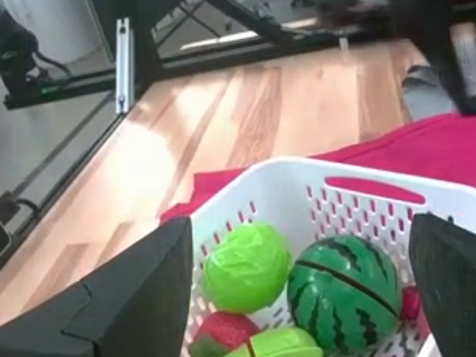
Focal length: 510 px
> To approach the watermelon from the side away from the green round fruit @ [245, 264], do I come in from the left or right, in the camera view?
Right
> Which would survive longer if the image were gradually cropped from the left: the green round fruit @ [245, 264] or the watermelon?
The watermelon
